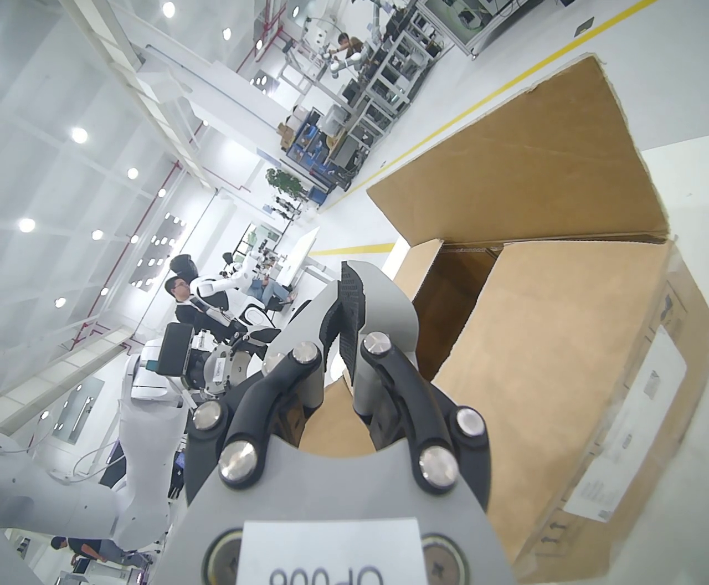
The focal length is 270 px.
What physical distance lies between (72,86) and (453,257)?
5378 millimetres

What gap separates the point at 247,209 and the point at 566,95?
6.860 metres

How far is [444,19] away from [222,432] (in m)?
3.986

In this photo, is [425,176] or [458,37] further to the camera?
[458,37]

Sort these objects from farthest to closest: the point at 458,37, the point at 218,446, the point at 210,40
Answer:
1. the point at 210,40
2. the point at 458,37
3. the point at 218,446

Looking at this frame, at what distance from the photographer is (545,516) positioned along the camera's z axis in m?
0.135

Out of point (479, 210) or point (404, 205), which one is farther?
point (404, 205)

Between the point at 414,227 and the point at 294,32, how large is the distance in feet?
24.072

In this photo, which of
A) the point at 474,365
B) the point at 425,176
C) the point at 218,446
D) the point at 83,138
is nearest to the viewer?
the point at 218,446

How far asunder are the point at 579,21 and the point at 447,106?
1396mm

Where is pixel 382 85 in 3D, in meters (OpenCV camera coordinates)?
(0.636, -3.225, 4.224)

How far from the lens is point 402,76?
416.0 centimetres

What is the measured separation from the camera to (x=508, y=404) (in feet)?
0.593

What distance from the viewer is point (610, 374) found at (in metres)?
0.141

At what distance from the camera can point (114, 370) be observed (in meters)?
5.659

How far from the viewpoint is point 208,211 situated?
6.212 meters

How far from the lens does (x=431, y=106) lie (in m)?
3.251

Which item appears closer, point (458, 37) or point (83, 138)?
point (458, 37)

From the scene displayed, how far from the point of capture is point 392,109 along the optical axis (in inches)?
173.77

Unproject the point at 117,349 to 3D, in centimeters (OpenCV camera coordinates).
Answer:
(-511.7, 153.0, 585.0)

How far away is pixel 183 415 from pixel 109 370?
23.729 ft

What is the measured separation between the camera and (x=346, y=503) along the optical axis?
0.167 ft

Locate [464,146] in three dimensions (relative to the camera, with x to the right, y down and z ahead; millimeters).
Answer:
(99, -111, 211)
